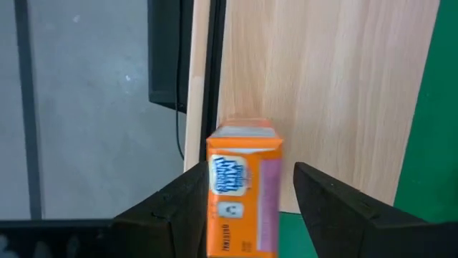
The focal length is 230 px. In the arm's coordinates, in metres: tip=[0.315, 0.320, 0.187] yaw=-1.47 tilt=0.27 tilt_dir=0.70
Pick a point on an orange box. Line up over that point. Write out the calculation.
Orange box: pixel (244, 143)
Where the gripper would land: (254, 165)
Offset right in the picture ≈ -0.005 m
Offset up in the picture ≈ 0.012 m
Picture right, in the arm's axes = (cos(yaw), sin(yaw)) = (cos(-1.47), sin(-1.47)) = (0.101, -0.995)
Picture up, in the arm's axes = (-sin(yaw), cos(yaw)) = (0.995, 0.101)
Move = offset right × picture right + offset up × picture up = -0.005 × (0.101, -0.995) + 0.012 × (0.995, 0.101) = (0.011, 0.006) m
New position = tip + move = (0.315, 0.320) + (0.011, 0.006) = (0.326, 0.326) m
Distance to move = √(0.011² + 0.006²) = 0.013 m
Lined up before moving (within 0.02 m)? 0.013 < 0.02, so yes
